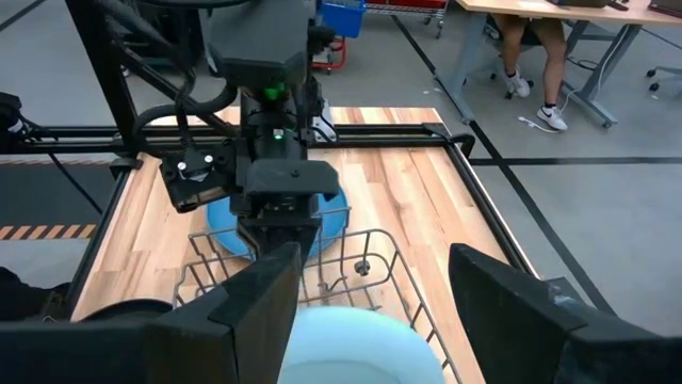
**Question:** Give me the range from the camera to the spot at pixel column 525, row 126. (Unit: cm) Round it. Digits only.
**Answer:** 249

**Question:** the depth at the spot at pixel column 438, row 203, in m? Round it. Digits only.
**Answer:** 0.73

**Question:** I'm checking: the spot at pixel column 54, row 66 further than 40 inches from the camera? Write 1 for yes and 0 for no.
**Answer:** 1

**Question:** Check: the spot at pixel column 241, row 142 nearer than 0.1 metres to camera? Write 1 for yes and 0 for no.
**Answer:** 0

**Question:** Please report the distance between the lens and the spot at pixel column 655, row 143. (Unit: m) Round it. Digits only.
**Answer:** 2.50

